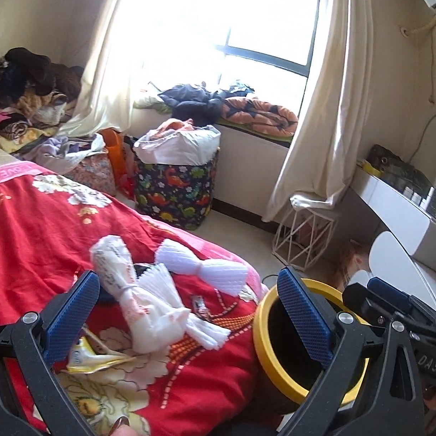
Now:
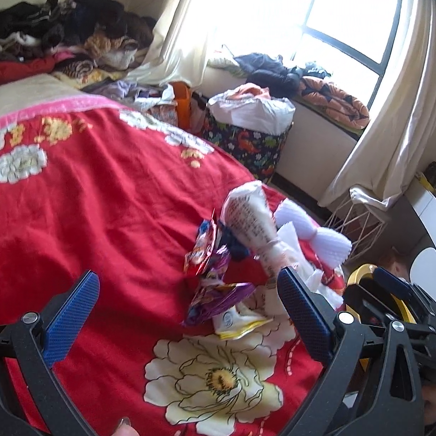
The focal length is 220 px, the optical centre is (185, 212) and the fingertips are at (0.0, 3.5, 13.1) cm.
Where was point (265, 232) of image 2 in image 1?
[116, 280]
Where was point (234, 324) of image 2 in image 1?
[85, 361]
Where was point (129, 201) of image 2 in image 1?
[22, 267]
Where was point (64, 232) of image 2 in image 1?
out of view
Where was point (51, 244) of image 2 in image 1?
out of view
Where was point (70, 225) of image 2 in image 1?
out of view
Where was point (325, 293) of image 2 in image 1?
[205, 327]
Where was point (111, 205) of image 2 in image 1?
[12, 270]
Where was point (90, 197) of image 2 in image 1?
out of view
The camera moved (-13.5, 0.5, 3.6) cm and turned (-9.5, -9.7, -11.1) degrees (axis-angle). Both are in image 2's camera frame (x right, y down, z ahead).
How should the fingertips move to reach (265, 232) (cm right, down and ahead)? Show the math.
In image 1: (116, 280)
Lens distortion: too large to triangulate
Depth ≈ 22.5 cm
Right of the camera ≈ 8.6 cm
Down from the camera ≈ 2.1 cm
From the fingertips = (right, down, depth) − fingertips = (8.6, 2.1, 22.5) − (0.0, 3.5, 13.1) = (8.6, -1.4, 9.4) cm
Between the fingers? no
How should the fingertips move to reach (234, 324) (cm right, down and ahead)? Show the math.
In image 1: (85, 361)
Lens distortion: too large to triangulate
Depth ≈ 16.4 cm
Right of the camera ≈ 4.2 cm
Down from the camera ≈ 9.4 cm
From the fingertips = (right, down, depth) − fingertips = (4.2, 9.4, 16.4) − (0.0, 3.5, 13.1) = (4.2, 5.9, 3.3) cm
Between the fingers? no
